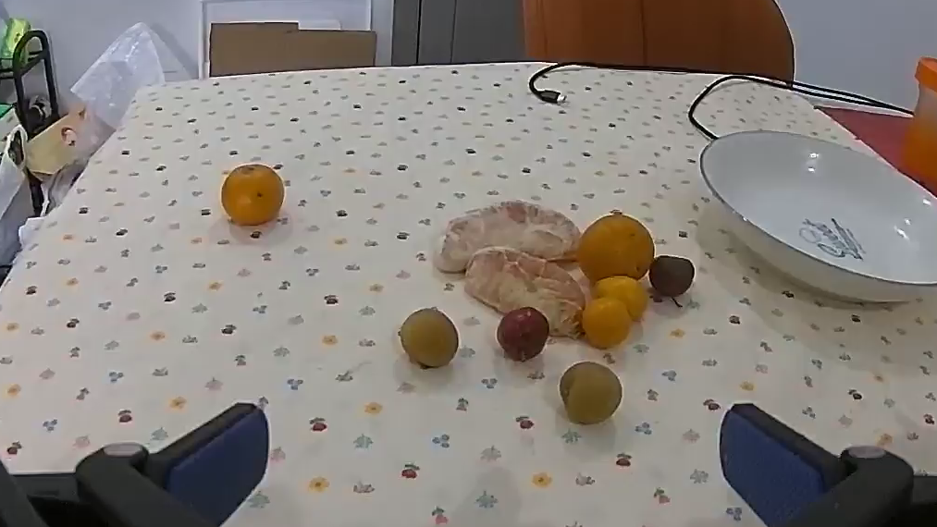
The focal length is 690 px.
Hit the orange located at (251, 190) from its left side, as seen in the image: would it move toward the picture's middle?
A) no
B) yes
B
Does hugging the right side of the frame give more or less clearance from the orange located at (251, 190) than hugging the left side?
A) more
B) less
A
